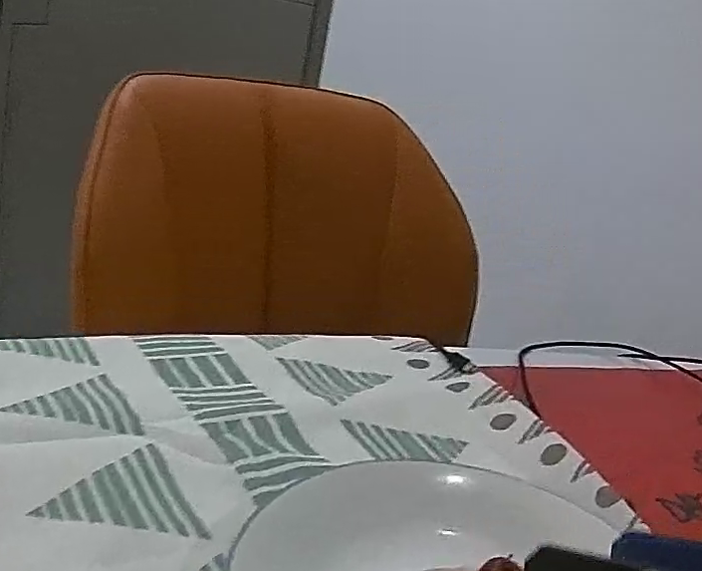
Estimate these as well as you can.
Q: Would the spot at pixel 329,405 be more than 100cm from the camera in this shot?
1. Yes
2. No
A: 2
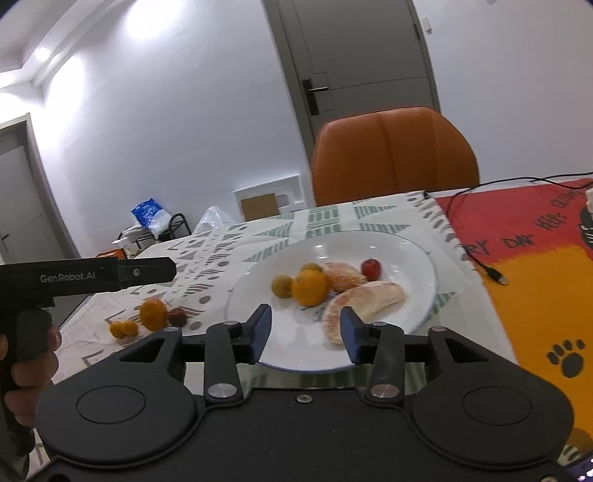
Q: Would the spot at pixel 281,87 be more than 91cm from the camera in this shot?
1. Yes
2. No
A: 1
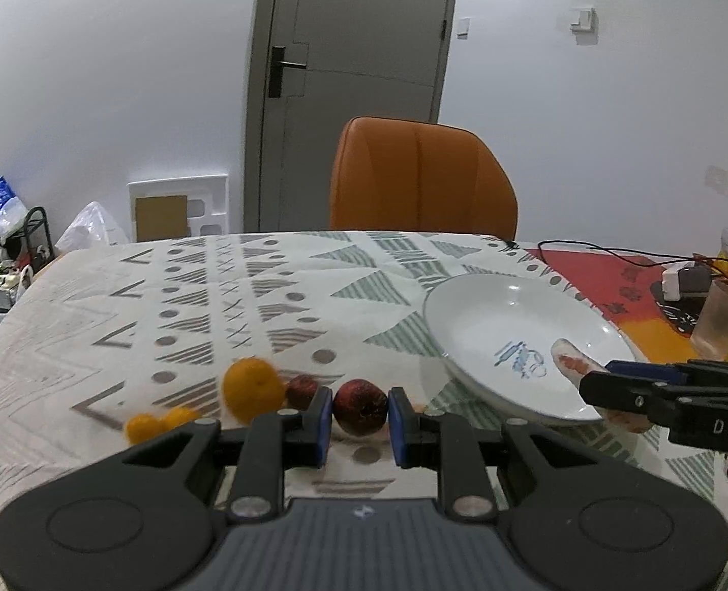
Q: Would the spot at pixel 449,448 be more than 3.4cm from the camera in this shot?
1. No
2. Yes
A: 2
